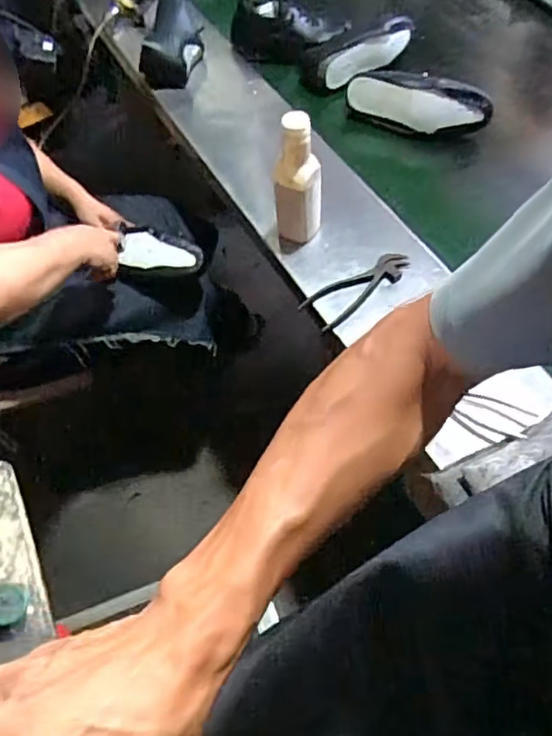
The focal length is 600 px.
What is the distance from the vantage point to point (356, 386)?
0.370 m

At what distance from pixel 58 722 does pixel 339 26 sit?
1.450 metres

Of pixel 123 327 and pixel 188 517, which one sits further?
pixel 188 517

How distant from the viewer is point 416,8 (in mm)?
1350

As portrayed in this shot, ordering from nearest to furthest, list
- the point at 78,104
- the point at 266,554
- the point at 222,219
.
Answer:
1. the point at 266,554
2. the point at 222,219
3. the point at 78,104

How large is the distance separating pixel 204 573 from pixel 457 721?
337 mm

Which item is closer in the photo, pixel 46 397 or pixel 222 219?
pixel 46 397

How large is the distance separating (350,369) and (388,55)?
119.4 cm

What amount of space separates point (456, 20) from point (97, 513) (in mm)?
1413

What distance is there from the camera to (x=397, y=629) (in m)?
0.541

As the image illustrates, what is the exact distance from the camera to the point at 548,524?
0.516 m

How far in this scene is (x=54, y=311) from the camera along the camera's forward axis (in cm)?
110.8

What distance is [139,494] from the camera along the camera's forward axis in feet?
4.703

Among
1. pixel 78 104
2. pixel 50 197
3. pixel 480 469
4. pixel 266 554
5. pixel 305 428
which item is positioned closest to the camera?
pixel 266 554

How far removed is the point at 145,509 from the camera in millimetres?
1439

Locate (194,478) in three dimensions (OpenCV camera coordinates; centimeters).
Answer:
(-19.7, 27.1, 147.4)

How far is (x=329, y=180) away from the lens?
104.1 centimetres

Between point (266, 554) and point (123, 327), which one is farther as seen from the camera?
point (123, 327)

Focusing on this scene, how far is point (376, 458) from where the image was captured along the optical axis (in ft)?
1.192

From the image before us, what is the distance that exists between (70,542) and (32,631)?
80.7 centimetres

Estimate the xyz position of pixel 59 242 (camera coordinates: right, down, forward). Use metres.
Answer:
(-0.324, -0.189, 0.926)

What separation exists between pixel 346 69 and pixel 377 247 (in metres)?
0.553

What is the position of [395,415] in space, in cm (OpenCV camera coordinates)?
(7.5, 3.0, 37.1)
